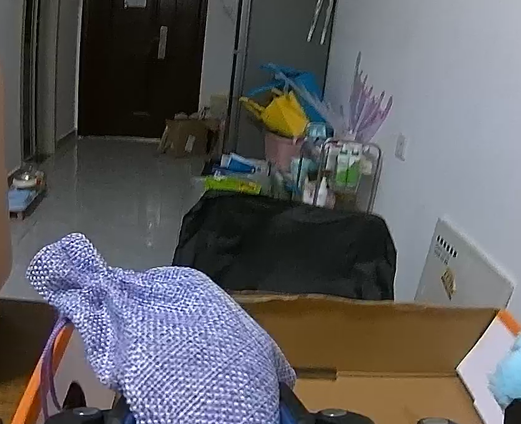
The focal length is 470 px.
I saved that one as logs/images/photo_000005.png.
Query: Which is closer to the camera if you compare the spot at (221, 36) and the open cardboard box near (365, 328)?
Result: the open cardboard box near (365, 328)
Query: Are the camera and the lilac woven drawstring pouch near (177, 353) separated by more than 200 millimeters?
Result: no
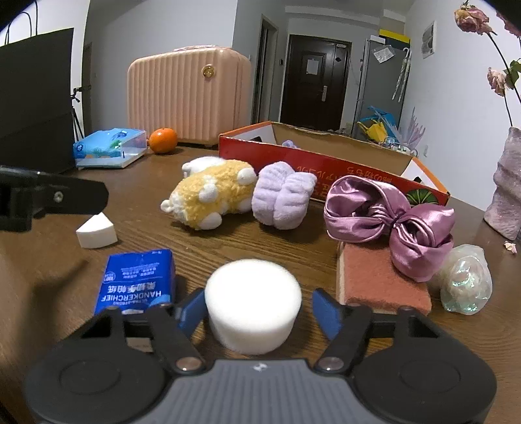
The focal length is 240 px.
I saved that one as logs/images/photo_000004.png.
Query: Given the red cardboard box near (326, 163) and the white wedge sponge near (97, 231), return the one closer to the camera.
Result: the white wedge sponge
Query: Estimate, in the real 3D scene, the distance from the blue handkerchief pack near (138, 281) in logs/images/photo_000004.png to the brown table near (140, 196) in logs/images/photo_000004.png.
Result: 204 millimeters
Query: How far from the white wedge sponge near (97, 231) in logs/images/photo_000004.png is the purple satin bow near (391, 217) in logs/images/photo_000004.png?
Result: 274 millimeters
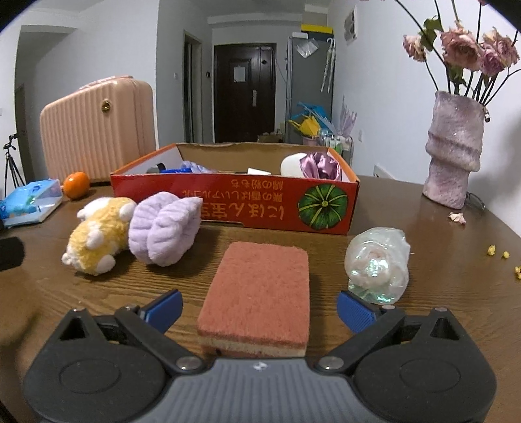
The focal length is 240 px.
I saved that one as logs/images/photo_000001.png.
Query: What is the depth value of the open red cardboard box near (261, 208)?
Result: 291 millimeters
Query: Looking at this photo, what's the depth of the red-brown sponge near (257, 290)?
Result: 169 millimeters
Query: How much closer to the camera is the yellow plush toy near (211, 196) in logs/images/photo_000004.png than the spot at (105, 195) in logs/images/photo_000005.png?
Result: 2732 millimeters
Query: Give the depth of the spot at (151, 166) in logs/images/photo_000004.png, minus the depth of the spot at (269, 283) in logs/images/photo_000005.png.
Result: -665 millimeters
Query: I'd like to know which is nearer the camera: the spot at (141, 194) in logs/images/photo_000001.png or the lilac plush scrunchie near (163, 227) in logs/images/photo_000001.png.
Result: the lilac plush scrunchie near (163, 227) in logs/images/photo_000001.png
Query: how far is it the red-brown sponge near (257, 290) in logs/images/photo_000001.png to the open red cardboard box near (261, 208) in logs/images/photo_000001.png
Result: 142 millimeters
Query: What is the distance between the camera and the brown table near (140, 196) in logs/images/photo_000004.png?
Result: 311 millimeters
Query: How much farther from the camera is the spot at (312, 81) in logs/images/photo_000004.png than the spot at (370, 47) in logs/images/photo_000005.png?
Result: 1831 millimeters
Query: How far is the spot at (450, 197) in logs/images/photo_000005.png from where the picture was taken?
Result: 1352 millimeters
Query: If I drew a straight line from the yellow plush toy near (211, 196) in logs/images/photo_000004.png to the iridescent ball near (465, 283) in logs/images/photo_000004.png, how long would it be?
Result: 254 millimeters
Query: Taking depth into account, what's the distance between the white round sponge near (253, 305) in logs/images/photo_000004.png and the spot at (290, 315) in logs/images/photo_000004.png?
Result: 19 millimeters
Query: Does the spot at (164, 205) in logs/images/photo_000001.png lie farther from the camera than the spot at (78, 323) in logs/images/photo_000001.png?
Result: yes
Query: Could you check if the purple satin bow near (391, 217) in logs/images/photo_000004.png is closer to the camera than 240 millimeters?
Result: yes
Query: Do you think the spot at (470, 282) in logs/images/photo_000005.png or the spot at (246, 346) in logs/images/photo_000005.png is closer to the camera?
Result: the spot at (246, 346) in logs/images/photo_000005.png
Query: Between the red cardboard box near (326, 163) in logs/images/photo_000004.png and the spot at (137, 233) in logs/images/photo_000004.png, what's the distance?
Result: 240 millimeters
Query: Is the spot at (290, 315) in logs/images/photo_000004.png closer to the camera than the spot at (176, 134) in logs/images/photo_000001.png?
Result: yes
